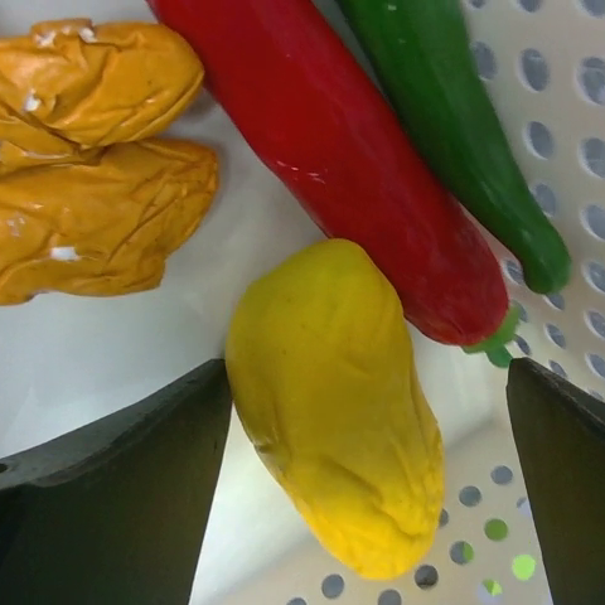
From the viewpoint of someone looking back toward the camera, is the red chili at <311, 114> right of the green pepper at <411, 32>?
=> Yes
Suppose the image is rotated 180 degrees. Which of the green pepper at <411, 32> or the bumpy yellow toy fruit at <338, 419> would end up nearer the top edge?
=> The bumpy yellow toy fruit
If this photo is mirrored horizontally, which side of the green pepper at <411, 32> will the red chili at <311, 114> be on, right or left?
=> Right
